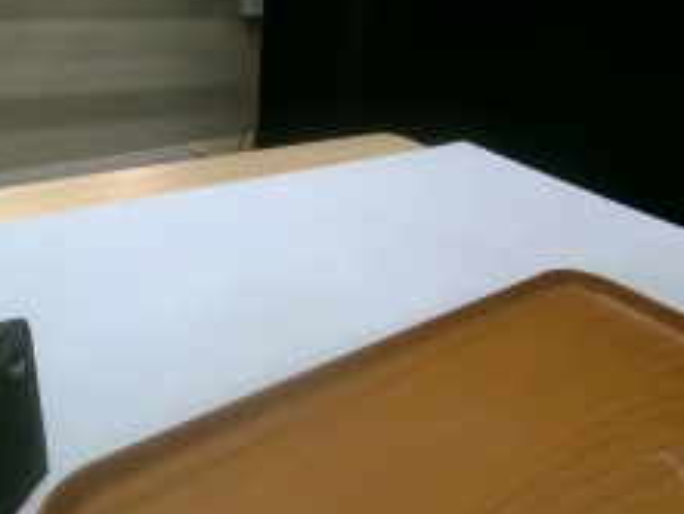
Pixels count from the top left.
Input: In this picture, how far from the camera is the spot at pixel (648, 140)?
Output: 1.186 m
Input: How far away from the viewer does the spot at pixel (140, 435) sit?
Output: 0.263 m
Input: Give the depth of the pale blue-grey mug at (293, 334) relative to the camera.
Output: not in frame
